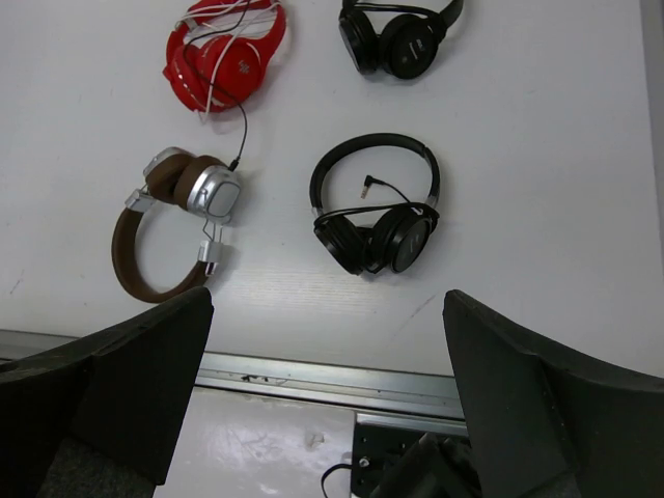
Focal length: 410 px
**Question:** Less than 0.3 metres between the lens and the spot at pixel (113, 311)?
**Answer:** No

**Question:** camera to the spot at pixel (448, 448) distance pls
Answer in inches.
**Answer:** Around 11.8 inches

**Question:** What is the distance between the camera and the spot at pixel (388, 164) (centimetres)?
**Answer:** Around 48.7 centimetres

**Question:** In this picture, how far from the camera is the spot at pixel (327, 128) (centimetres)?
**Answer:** Around 52.2 centimetres

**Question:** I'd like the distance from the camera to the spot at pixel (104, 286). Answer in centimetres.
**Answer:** Around 56.2 centimetres

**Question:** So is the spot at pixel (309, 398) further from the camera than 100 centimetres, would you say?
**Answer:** No

